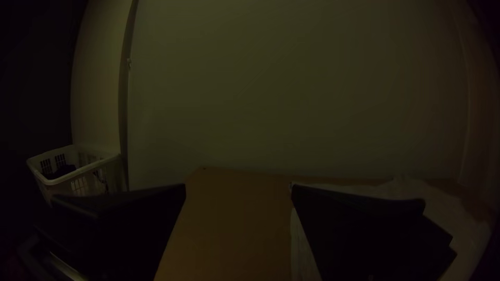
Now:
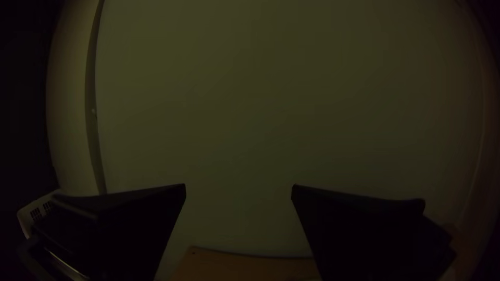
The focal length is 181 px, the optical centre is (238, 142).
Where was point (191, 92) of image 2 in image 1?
[216, 30]
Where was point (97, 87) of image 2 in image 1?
[134, 33]
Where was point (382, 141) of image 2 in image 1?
[360, 69]
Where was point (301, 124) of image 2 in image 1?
[294, 50]
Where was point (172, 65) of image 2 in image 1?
[203, 14]
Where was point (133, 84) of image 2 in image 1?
[170, 27]
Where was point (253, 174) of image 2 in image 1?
[260, 84]
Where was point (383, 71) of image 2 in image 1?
[355, 22]
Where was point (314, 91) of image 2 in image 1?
[302, 30]
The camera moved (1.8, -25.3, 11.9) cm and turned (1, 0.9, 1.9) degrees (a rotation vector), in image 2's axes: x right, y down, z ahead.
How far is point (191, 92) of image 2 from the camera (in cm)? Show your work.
Match in image 1: (216, 30)
Lens distortion: too large to triangulate
Depth by eye ≈ 41.7 cm
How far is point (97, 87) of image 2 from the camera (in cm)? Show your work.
Match in image 1: (134, 33)
Lens distortion: too large to triangulate
Depth by eye ≈ 46.1 cm
